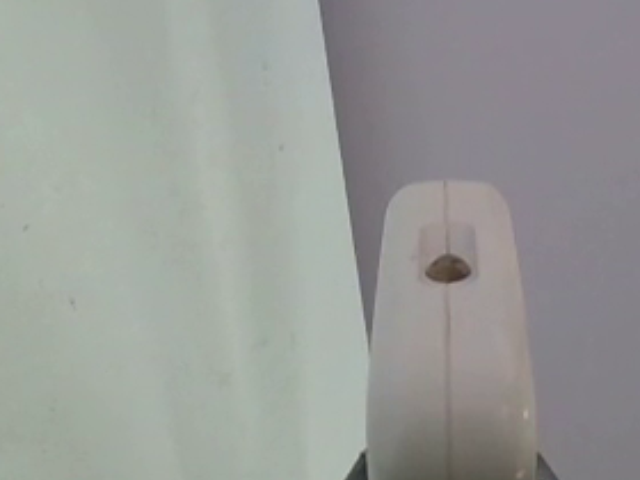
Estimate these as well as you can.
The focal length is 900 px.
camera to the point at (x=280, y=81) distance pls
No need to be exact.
Approx. 61 cm
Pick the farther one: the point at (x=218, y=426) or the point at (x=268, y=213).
The point at (x=268, y=213)
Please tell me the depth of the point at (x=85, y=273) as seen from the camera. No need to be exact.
Approx. 35 cm
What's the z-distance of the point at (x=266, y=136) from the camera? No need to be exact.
Approx. 57 cm
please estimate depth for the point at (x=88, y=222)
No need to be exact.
Approx. 36 cm
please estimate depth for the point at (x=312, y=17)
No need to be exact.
Approx. 70 cm
